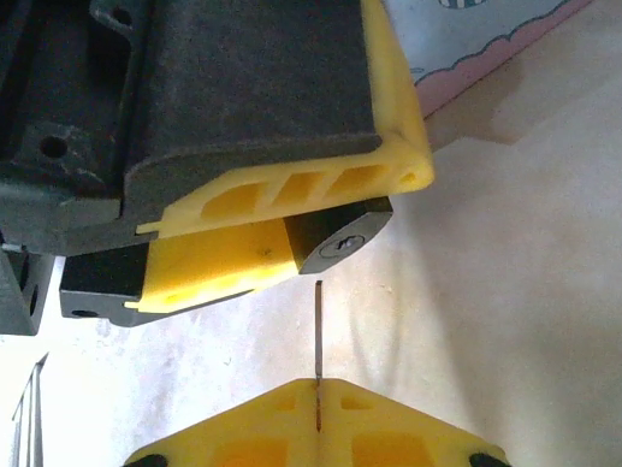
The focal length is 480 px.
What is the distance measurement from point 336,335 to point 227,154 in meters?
0.092

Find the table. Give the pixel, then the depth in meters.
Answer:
(554, 294), 0.091 meters

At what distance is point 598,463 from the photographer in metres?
0.076

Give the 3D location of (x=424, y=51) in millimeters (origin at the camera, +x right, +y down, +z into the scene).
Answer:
(28, -45, 114)

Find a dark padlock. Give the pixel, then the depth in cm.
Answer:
[343,243], 10.7 cm

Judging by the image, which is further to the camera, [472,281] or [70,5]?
[472,281]

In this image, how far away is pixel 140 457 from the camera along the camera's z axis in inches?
2.54

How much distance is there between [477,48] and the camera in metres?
0.116

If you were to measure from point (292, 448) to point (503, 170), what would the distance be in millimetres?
80

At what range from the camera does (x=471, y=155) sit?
122 mm

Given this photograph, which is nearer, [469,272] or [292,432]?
[292,432]

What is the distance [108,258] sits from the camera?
0.103m

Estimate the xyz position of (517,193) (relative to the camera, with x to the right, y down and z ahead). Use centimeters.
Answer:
(4.7, -0.9, 10.6)

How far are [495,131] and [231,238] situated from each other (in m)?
0.071

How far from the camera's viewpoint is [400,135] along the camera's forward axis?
0.078 m

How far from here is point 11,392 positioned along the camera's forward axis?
604mm

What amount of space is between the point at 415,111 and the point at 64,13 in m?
0.060

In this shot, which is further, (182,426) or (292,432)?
(182,426)

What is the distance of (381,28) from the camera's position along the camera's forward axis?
8.5cm

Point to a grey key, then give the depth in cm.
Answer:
(319, 330), 14.9 cm
